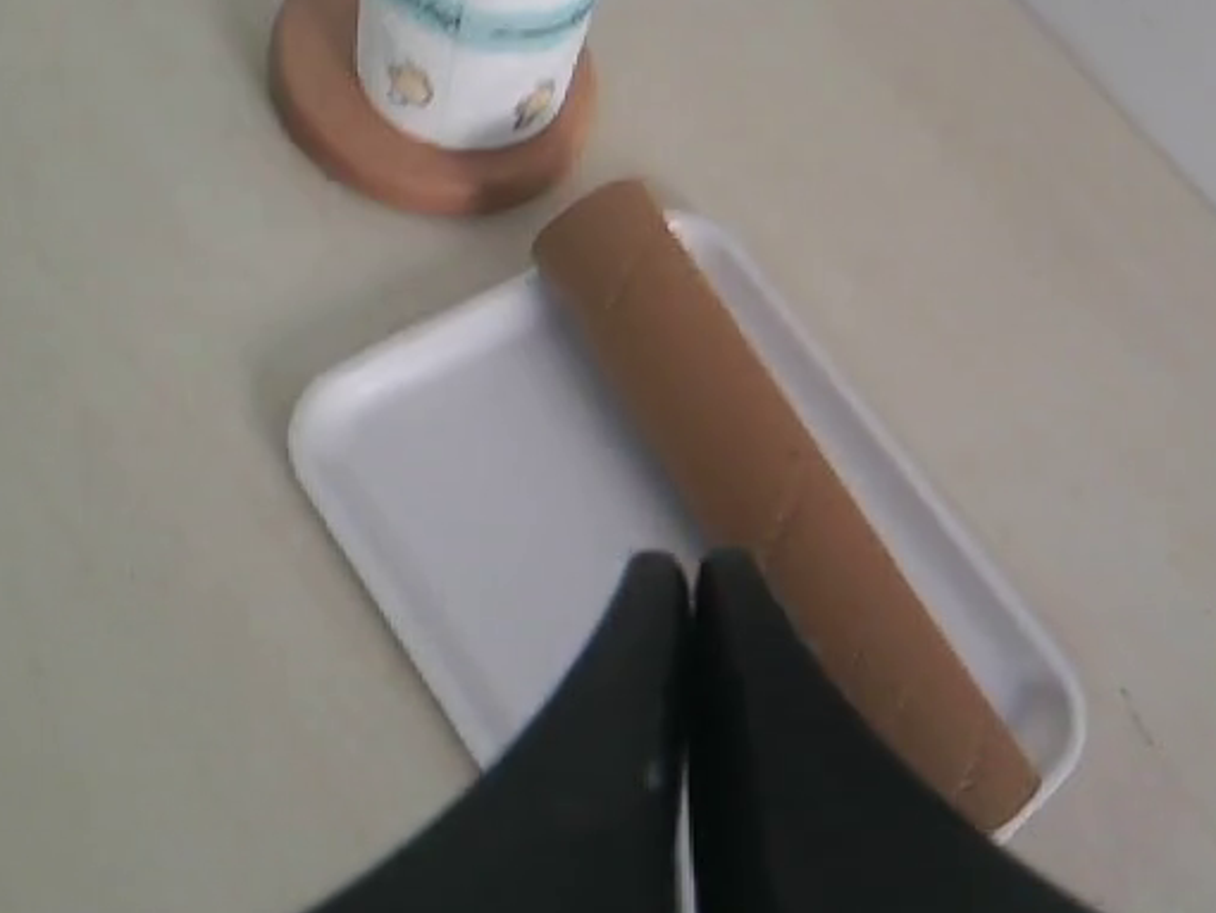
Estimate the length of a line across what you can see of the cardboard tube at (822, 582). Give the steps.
Actual size ≈ 24.5 cm
Endpoints: (572, 209), (988, 829)
Size in pixels = √((988 - 572)² + (829 - 209)²) = 747 px
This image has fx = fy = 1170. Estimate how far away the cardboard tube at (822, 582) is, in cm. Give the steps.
Distance = focal length × actual size / size in pixels = 1170 × 24.5 / 747 = 38.4 cm
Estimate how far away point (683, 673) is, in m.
0.095
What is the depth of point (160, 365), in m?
0.403
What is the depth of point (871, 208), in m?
0.538
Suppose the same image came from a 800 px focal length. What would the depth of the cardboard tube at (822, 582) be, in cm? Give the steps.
Distance = focal length × actual size / size in pixels = 800 × 24.5 / 747 = 26.2 cm
